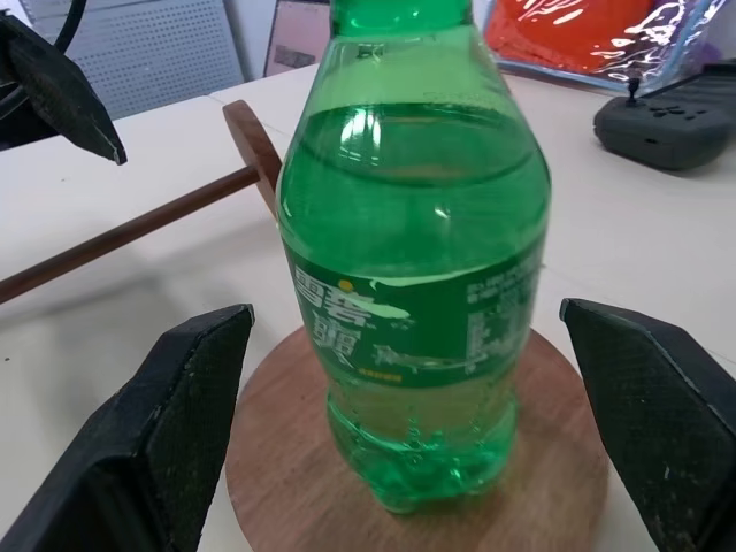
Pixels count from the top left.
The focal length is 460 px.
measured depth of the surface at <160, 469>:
2.3 inches
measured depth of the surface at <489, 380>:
4.0 inches
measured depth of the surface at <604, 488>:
5.7 inches
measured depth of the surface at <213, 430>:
3.0 inches
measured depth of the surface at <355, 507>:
5.8 inches
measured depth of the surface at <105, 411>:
2.4 inches
